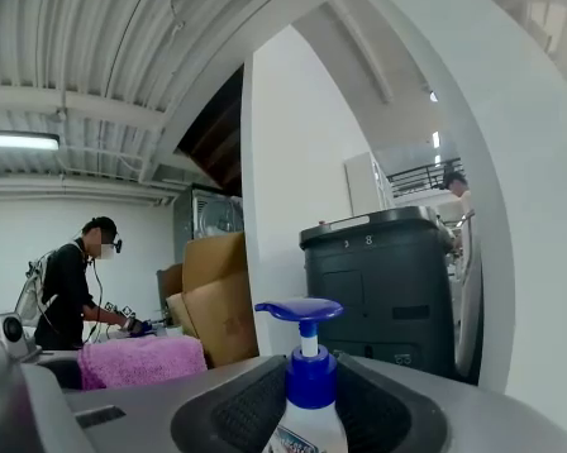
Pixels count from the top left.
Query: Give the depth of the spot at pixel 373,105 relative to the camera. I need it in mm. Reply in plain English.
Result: From the lens, the spot at pixel 373,105 is about 4626 mm away.
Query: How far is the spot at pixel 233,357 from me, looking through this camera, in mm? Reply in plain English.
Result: The depth of the spot at pixel 233,357 is 795 mm.
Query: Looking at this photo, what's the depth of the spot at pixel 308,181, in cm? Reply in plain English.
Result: Seen from the camera, the spot at pixel 308,181 lies at a depth of 122.3 cm.
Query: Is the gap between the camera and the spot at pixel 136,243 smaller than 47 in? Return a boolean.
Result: false
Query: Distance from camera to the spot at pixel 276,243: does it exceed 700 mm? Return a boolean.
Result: true
